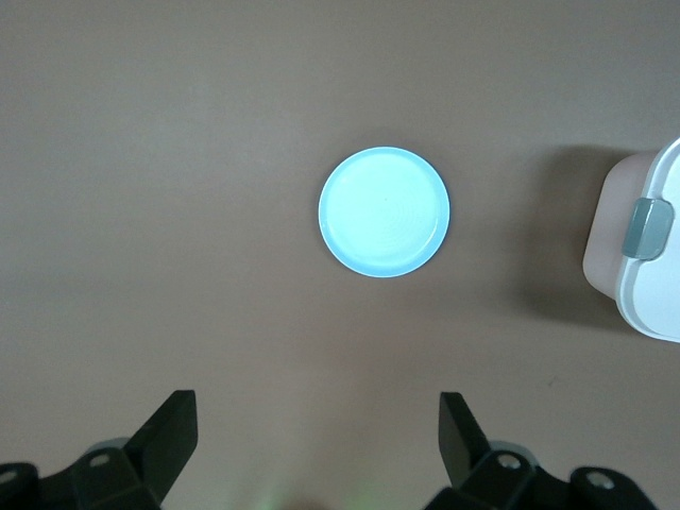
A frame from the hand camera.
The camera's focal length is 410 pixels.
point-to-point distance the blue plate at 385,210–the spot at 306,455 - 0.425 metres
